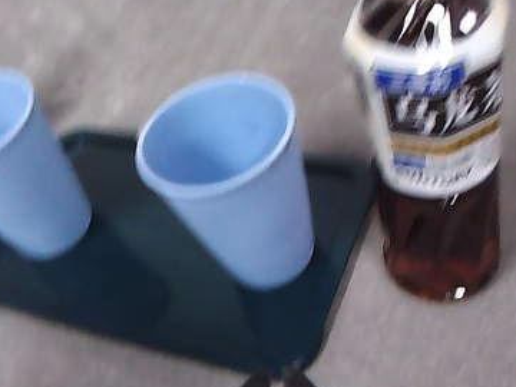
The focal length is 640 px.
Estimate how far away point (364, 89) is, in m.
0.259
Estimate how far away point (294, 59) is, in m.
0.510
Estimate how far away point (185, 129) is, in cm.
35.5
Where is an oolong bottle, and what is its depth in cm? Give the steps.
Location: (433, 108)
Opposite edges: (361, 94), (502, 99)
Size in pixels = sqrt((502 - 361)^2 + (99 - 94)^2) = 141 px
Physical size: about 5.6 cm
Depth = focal length * physical size / size in pixels = 640 * 5.6 / 141 = 25.4 cm
